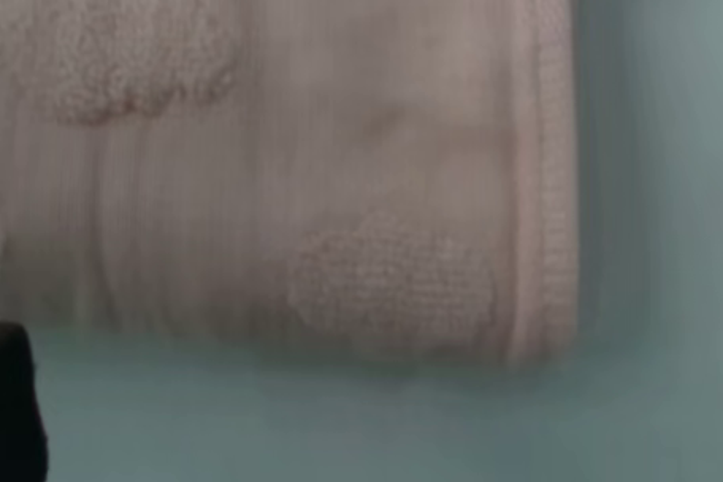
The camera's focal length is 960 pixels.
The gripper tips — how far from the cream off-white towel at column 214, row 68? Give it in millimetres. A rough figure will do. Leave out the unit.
79

